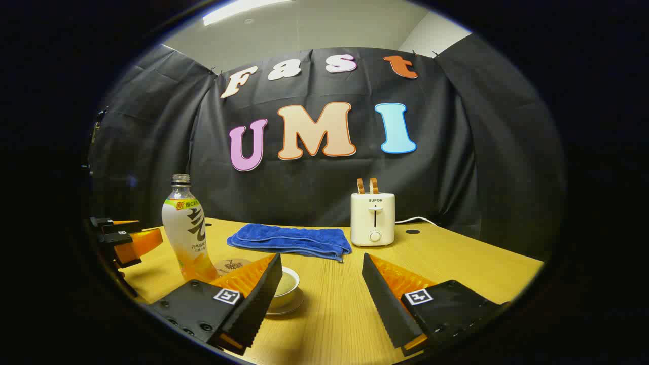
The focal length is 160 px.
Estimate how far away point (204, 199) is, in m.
0.97
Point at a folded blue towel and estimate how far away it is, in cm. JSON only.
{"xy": [291, 238], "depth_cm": 41.8}
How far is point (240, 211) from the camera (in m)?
0.90
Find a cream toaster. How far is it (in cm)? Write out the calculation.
Location: (373, 218)
Opposite edges: (350, 212), (395, 212)
Span in pixels = 395 − 350 = 45 px
Actual span ≈ 12.6 cm
Distance from the camera = focal length × actual span / span in pixels = 160 × 12.6 / 45 = 44.8 cm
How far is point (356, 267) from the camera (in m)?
0.31
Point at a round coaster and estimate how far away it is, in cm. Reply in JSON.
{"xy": [231, 265], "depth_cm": 26.9}
